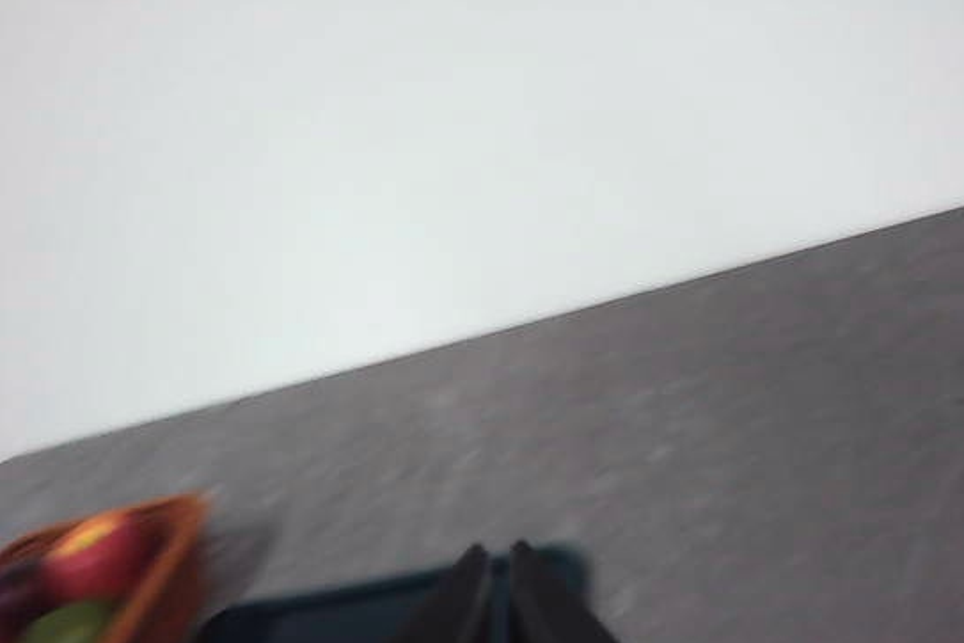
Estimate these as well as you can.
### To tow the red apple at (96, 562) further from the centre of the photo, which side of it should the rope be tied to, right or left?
left

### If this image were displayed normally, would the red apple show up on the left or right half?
left

